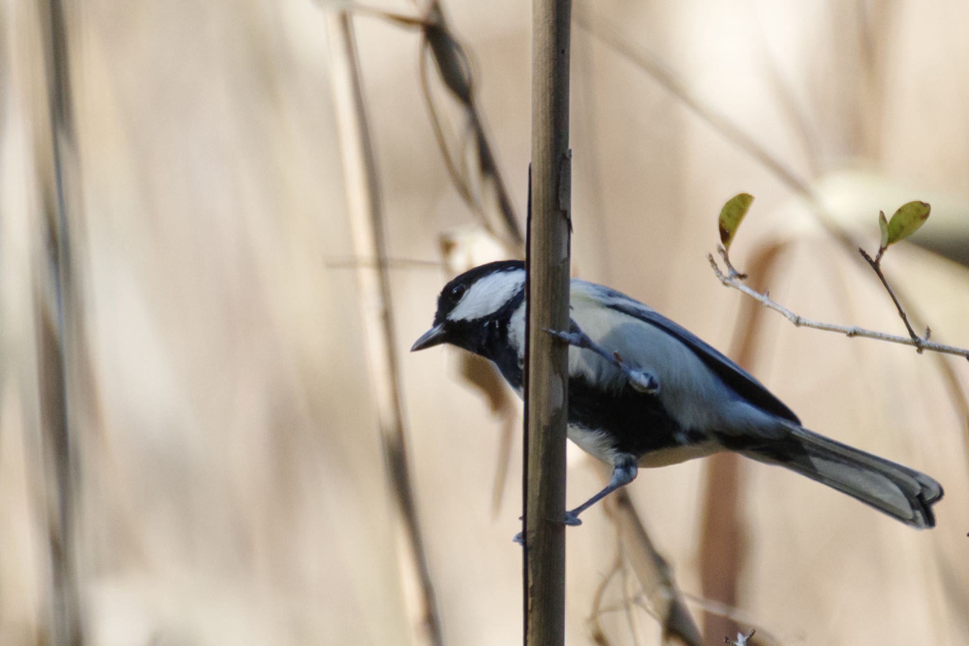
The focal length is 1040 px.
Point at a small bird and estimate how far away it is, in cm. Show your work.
Location: (659, 392)
Endpoints: (438, 299), (934, 516)
Size in pixels = sqrt((934 - 438)^2 + (516 - 299)^2) = 541 px
Actual size: about 13.4 cm
Depth = focal length * actual size / size in pixels = 1040 * 13.4 / 541 = 25.8 cm
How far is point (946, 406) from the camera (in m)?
0.314
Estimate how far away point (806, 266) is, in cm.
34.2
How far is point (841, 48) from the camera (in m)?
0.344
